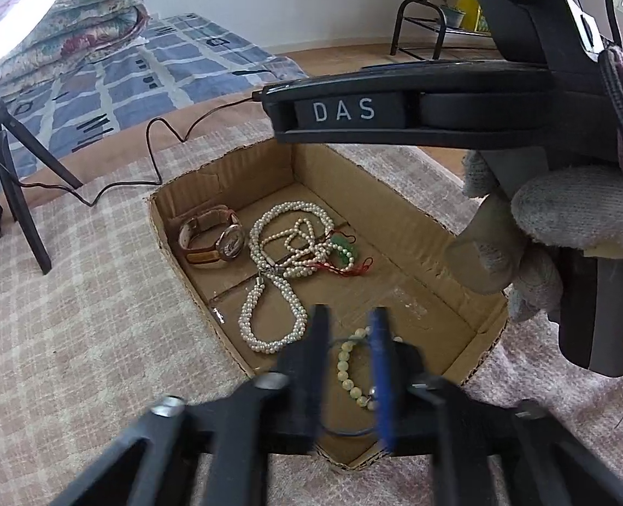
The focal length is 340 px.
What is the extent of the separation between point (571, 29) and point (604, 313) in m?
0.102

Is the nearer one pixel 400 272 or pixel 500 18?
pixel 500 18

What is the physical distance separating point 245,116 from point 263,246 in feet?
0.846

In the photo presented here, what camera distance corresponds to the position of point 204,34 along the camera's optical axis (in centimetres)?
86.5

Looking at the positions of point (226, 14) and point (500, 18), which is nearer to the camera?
point (500, 18)

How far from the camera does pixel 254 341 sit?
0.787ft

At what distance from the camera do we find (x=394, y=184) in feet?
1.200

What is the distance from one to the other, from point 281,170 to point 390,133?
0.885 feet

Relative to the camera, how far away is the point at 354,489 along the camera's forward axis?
18.1 cm

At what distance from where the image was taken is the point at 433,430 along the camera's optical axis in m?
0.062

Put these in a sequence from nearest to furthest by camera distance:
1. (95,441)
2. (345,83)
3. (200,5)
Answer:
1. (345,83)
2. (95,441)
3. (200,5)

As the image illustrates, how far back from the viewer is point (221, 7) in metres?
1.216

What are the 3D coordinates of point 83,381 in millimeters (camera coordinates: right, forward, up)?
(-187, 213, -106)

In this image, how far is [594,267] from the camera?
0.090 metres

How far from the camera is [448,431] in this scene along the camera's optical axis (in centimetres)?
5.9

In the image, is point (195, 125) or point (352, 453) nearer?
point (352, 453)

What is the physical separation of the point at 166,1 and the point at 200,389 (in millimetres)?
1548

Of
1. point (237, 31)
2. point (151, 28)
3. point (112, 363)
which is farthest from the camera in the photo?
point (237, 31)

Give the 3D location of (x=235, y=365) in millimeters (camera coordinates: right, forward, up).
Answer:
(-57, 235, -83)

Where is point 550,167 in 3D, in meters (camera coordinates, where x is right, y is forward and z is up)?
(0.063, 0.070, 0.022)

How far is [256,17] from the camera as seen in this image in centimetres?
134.4

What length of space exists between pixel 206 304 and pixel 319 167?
0.168 metres

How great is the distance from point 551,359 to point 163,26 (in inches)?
57.10
